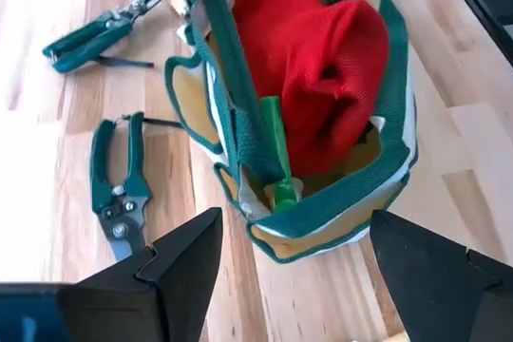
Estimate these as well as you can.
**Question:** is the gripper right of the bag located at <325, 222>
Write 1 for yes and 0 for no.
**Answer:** 0

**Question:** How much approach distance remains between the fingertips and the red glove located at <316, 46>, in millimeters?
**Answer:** around 60 millimeters

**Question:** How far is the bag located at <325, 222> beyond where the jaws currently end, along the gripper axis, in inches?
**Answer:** around 1.1 inches

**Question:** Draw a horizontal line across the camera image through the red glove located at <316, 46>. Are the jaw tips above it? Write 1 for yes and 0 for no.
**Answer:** 0

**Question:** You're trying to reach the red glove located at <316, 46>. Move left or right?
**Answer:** right

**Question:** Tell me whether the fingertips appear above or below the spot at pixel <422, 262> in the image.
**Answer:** above

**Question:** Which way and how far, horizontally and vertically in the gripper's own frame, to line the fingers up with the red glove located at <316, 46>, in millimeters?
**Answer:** right: 12 millimeters, up: 63 millimeters

